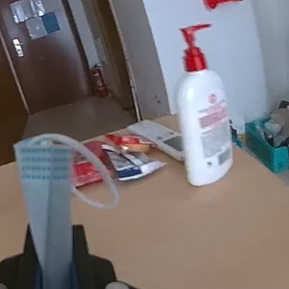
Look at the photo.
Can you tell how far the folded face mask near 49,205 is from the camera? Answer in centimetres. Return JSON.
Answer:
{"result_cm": 8.2}
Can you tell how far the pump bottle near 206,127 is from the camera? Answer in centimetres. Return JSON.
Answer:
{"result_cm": 36.3}
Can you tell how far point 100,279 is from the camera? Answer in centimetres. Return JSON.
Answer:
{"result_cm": 7.9}
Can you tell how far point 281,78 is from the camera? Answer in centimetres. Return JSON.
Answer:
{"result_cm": 189.1}
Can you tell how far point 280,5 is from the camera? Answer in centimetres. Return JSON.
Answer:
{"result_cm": 171.6}
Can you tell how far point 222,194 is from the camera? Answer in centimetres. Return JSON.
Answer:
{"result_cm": 37.1}
